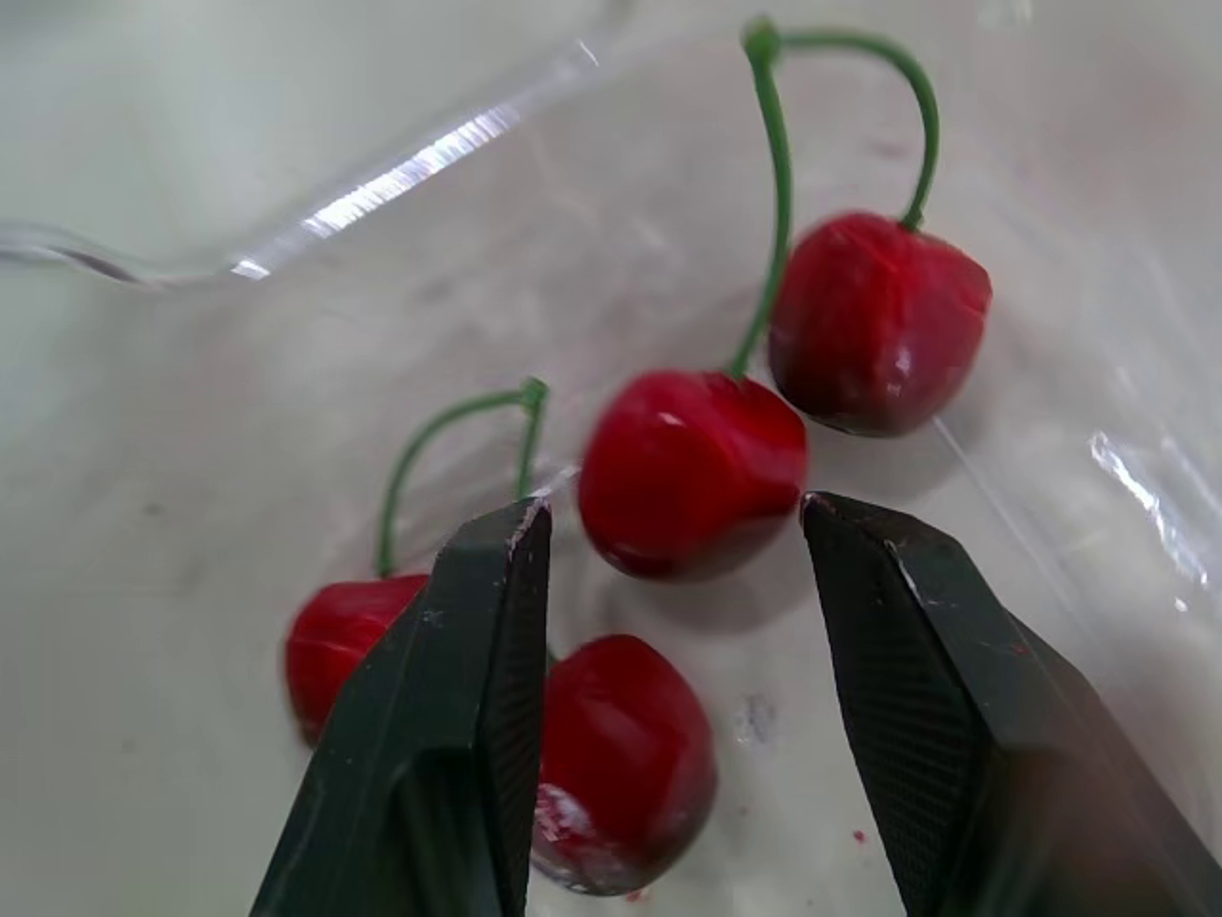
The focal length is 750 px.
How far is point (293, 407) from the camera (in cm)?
12.5
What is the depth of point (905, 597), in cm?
6.9
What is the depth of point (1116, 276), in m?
0.111
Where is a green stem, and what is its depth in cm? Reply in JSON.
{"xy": [531, 396], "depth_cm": 12.1}
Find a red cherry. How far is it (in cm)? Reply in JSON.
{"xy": [881, 310], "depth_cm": 9.7}
